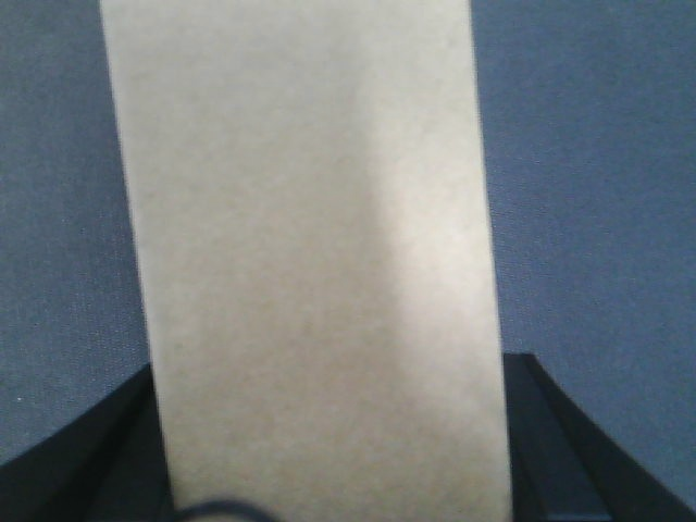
Report the depth value at the box at (x=310, y=272). Use m. Reply in plain English.
0.075 m or so.

I'd like to know the distance between the spot at (x=223, y=241) and the box at (x=310, y=272). Use m. Reply in plain English.
I get 0.013 m.

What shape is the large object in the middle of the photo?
It looks like a long rectangle with straight sides.

How far is the spot at (x=542, y=255) to the spot at (x=489, y=349), in m? Reply in plain English.
About 0.225 m.

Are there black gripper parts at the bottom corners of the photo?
Yes, on both sides

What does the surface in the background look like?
Plain dark blue, like fabric

Can you measure the spot at (x=410, y=231) to the spot at (x=79, y=202), in m? Reply in plain English.
Best guess: 0.246 m.

